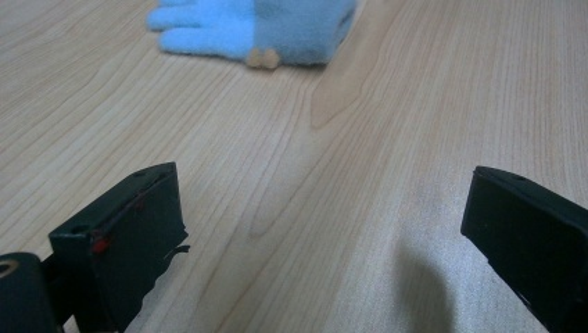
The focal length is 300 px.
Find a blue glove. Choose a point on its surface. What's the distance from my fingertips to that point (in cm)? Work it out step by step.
Where the fingertips would meet: pixel (319, 186), depth ≈ 11.4 cm
Blue glove: pixel (264, 32), depth ≈ 16.7 cm
Ahead = object depth - fingertip depth = 16.7 - 11.4 = 5.3 cm
Right of the fingertips ≈ -2.6 cm
Down from the fingertips ≈ -8.2 cm
Straight-line distance = sqrt(ahead^2 + right^2 + down^2) = sqrt(5.3^2 + (-2.6)^2 + (-8.2)^2) = 10.1 cm
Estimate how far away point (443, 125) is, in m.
0.143
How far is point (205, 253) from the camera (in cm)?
11.0
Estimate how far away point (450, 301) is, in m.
0.100
